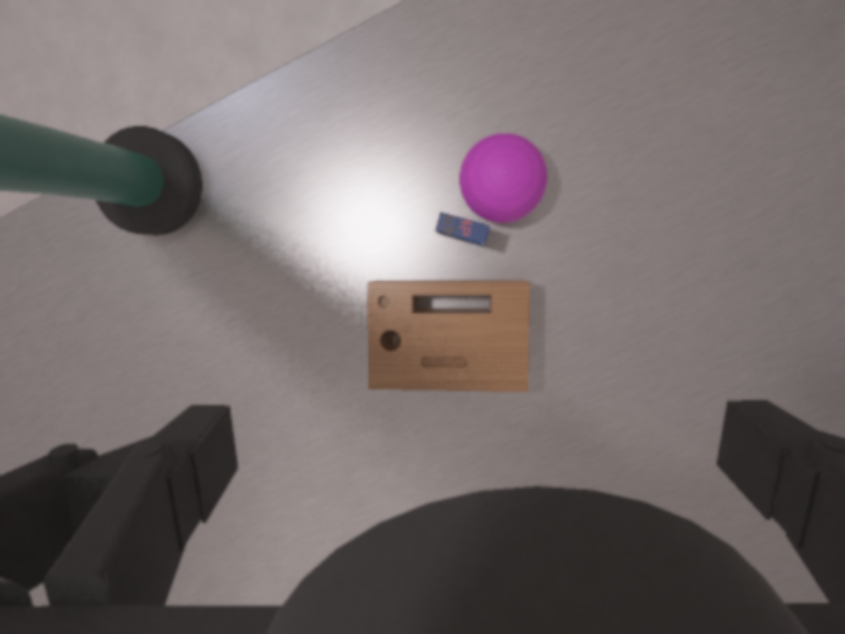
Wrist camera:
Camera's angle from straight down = 8°
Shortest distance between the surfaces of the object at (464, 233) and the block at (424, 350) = 1 inch
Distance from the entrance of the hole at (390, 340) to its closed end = 1 inch
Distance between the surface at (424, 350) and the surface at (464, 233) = 4 inches
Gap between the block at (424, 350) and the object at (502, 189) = 2 inches
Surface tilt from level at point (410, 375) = 0°
